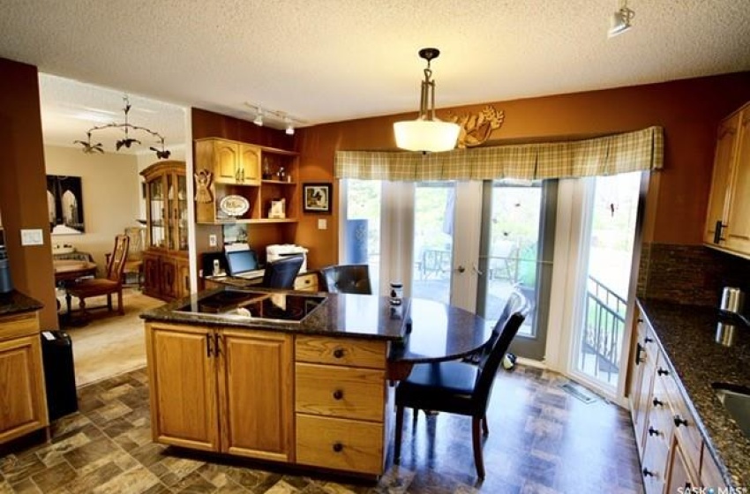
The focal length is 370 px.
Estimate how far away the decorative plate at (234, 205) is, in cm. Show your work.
Edge pixels: (218, 205), (249, 205)
True size ≈ 32.6 cm
Size in the image = 249 - 218 = 31 px
Distance = focal length × true size / size in the image = 370 × 32.6 / 31 = 389.1 cm
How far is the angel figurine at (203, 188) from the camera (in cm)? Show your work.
Edge pixels: (203, 169), (204, 203)
True size ≈ 33.0 cm
Size in the image = √((204 - 203)² + (203 - 169)²) = 34 px
Distance = focal length × true size / size in the image = 370 × 33.0 / 34 = 359.1 cm
